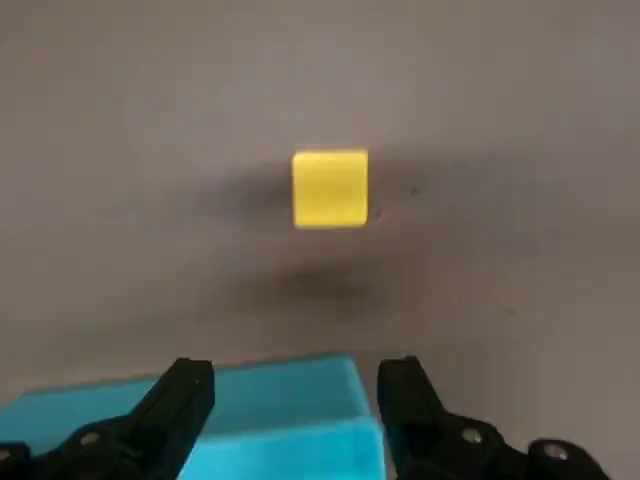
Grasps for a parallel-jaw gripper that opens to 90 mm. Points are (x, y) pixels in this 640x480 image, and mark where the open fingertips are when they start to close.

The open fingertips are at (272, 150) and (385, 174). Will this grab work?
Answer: Yes

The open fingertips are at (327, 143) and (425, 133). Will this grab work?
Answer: No

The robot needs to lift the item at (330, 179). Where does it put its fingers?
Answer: [[279, 188], [376, 185]]

